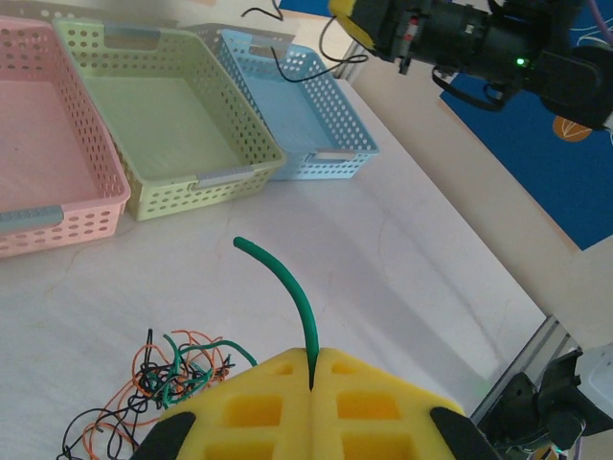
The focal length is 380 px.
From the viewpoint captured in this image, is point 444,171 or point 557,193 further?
point 444,171

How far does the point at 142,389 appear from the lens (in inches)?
14.03

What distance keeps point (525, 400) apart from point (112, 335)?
0.53 m

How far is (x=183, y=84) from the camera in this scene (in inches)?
25.31

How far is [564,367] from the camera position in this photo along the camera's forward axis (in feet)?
1.53

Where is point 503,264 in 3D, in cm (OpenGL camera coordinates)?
(41.8, -7.5, -79.8)

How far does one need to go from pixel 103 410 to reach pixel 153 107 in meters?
0.43

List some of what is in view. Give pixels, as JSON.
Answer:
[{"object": "green wire", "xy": [292, 287]}]

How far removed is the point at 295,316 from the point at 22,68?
0.48 meters

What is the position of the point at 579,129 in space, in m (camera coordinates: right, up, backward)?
(0.474, 0.173, -0.647)

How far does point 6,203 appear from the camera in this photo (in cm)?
39.9

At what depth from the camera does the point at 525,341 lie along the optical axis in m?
0.66

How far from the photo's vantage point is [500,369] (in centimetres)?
59.4

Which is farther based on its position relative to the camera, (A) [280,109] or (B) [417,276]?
(A) [280,109]

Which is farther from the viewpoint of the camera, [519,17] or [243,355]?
[243,355]

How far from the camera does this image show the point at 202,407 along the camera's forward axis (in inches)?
2.58

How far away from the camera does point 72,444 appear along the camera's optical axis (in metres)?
0.32

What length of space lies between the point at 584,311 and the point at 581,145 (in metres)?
0.31
